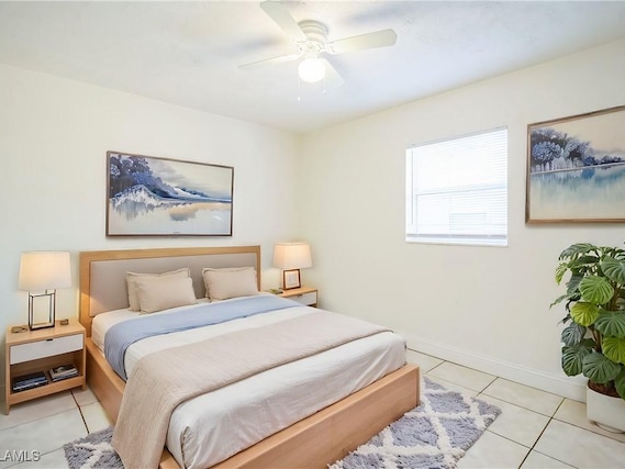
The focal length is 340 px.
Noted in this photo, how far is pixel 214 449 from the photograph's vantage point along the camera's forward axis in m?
1.44

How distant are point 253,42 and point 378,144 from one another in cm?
189

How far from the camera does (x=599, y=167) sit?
7.81ft

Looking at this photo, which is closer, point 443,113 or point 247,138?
point 443,113

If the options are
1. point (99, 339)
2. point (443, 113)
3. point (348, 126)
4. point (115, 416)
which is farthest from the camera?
point (348, 126)

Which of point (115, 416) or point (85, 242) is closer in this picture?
point (115, 416)

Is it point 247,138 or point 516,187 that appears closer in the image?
point 516,187

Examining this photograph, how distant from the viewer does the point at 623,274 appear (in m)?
1.93

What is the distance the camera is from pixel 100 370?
245 cm

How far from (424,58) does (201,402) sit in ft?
8.92

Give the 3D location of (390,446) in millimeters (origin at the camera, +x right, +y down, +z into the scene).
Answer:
(459, 1248, 1970)

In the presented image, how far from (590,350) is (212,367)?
236 centimetres

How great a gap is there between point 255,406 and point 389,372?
107cm

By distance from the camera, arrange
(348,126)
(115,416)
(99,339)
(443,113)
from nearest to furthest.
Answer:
(115,416) < (99,339) < (443,113) < (348,126)

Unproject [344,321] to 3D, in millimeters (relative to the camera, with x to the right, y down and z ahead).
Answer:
(252, 685, 2646)

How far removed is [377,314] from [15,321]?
11.0 feet

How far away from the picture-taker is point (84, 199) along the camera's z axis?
3.06 metres

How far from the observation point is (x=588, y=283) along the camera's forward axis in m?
2.01

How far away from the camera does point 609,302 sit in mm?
2178

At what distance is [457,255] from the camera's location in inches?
125

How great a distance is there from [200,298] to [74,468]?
1.89m

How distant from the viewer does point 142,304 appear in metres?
2.95

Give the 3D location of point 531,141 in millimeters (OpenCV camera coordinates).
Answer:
(1760, -752, 2687)
